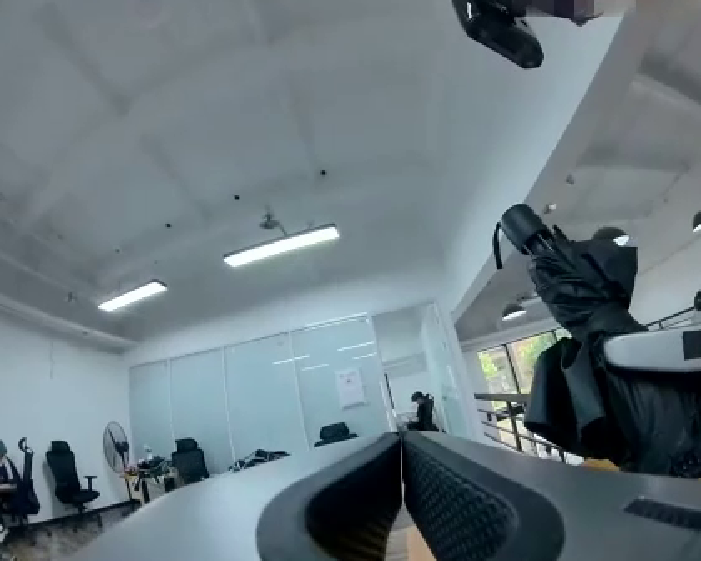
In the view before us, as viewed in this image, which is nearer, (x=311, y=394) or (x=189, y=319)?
(x=311, y=394)

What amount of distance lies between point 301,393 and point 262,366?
2.252 feet

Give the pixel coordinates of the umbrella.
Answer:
(610, 373)

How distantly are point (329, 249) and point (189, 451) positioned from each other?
3514mm

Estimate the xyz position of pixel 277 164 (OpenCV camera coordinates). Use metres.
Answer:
(-0.787, -1.236, 2.631)

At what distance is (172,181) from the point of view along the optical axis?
2459mm

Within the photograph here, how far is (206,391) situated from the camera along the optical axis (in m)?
3.347

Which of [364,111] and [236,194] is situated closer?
[364,111]

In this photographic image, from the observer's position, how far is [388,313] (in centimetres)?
343.6

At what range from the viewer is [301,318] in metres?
3.573

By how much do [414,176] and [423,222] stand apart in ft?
2.999

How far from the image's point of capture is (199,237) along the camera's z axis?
3254 millimetres

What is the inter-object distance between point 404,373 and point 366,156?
3.784 m

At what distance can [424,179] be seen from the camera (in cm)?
305.7

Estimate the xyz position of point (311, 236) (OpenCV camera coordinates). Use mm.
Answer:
(-379, -427, 2462)

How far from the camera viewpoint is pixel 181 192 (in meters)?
2.614

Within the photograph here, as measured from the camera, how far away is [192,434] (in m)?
3.086

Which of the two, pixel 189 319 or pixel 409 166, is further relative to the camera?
pixel 189 319
